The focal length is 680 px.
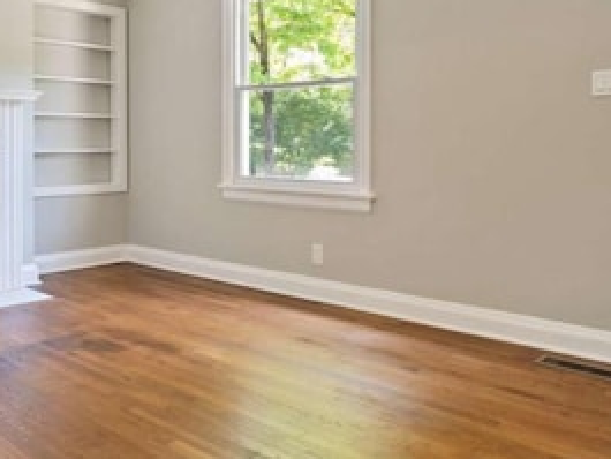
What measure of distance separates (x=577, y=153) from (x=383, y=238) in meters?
1.18

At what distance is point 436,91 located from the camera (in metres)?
3.83

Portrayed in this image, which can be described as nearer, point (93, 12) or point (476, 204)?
point (476, 204)

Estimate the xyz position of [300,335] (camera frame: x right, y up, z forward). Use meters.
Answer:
(-0.05, -0.54, 3.73)

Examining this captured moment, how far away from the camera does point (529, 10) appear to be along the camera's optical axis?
3470mm

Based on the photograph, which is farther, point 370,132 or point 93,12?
point 93,12

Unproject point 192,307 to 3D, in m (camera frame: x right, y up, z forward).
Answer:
(-0.71, -0.47, 4.21)

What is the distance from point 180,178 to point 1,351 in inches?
88.6

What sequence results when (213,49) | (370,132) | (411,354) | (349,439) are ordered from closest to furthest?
(349,439) → (411,354) → (370,132) → (213,49)

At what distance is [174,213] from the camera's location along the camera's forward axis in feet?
17.4

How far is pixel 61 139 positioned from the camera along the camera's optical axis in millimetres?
5171

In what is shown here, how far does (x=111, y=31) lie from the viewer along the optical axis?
17.7ft

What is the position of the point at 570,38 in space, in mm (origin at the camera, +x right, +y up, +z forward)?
(1250, 932, 3370)

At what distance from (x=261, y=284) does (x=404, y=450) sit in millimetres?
2422

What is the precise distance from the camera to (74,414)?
260 centimetres

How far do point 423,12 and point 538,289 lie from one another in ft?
5.20

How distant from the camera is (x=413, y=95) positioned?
3.92m

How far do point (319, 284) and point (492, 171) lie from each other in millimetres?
1339

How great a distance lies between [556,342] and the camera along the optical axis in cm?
358

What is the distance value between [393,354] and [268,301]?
3.91ft

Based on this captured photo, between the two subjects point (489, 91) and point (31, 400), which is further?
point (489, 91)

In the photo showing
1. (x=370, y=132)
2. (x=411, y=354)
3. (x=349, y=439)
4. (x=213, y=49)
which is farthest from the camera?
(x=213, y=49)

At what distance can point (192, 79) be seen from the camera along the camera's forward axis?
504cm
